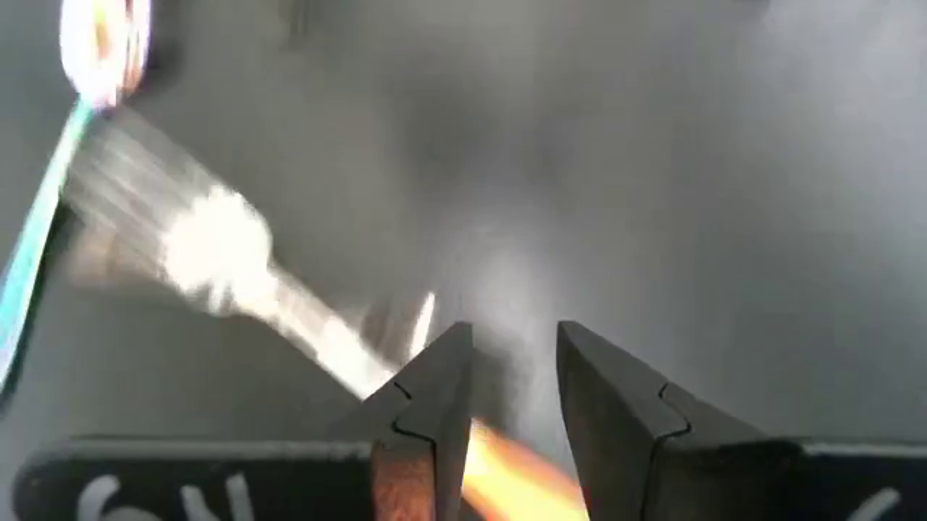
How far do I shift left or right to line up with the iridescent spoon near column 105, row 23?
142 millimeters left
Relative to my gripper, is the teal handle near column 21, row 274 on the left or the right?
Left
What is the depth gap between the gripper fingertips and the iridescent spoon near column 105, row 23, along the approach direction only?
89 millimeters
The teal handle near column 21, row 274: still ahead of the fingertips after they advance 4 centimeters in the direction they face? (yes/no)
Yes
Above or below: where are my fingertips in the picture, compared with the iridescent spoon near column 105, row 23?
Below
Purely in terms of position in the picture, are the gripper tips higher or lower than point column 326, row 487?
Higher
